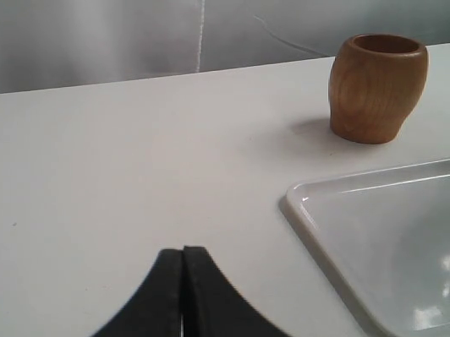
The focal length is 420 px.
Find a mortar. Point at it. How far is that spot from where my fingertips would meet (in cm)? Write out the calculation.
Where the fingertips would meet: at (183, 294), depth ≈ 12.0 cm
Mortar: at (377, 87), depth ≈ 40.8 cm
Forward = object depth - fingertip depth = 40.8 - 12.0 = 28.8 cm
Right of the fingertips ≈ 19.2 cm
Down from the fingertips ≈ -12.6 cm
Distance = √(forward² + right² + down²) = √(28.8² + 19.2² + (-12.6)²) = 36.8 cm
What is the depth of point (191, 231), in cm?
37.5
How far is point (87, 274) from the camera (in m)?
0.353
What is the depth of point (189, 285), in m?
0.095
